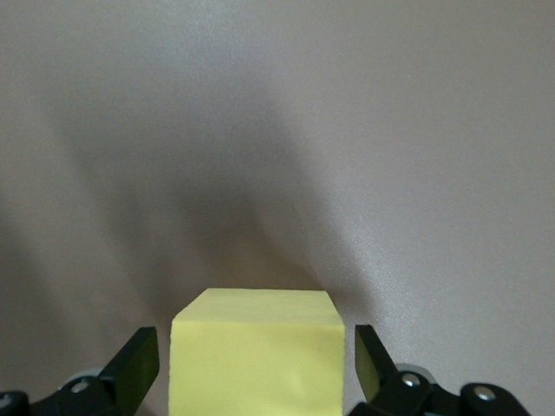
Question: Which is nearer to us in this shot, the spot at x=15, y=295 or the spot at x=175, y=367? Answer in a sentence.
Answer: In the depth comparison of the spot at x=15, y=295 and the spot at x=175, y=367, the closer one is the spot at x=175, y=367.

Question: Which is nearer to us in this shot, the yellow block @ x=256, y=351 or the spot at x=186, y=129? Answer in a sentence.
Answer: In the depth comparison of the yellow block @ x=256, y=351 and the spot at x=186, y=129, the closer one is the yellow block @ x=256, y=351.

Question: the depth at the spot at x=86, y=280? Answer in a sentence.
Answer: In camera coordinates, the spot at x=86, y=280 has a depth of 17.8cm.

